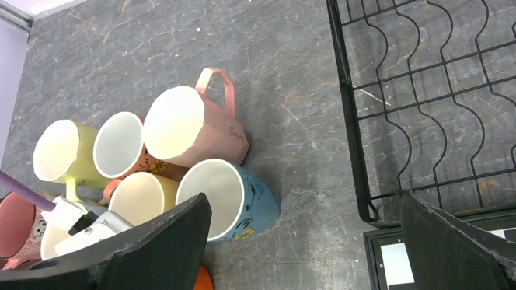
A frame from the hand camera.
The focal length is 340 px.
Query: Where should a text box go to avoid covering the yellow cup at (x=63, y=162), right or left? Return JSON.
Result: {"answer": "right"}
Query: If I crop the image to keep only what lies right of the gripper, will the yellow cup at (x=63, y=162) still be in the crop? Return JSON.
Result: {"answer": "no"}
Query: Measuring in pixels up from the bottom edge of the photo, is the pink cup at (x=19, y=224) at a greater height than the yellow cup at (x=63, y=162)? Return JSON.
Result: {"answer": "no"}
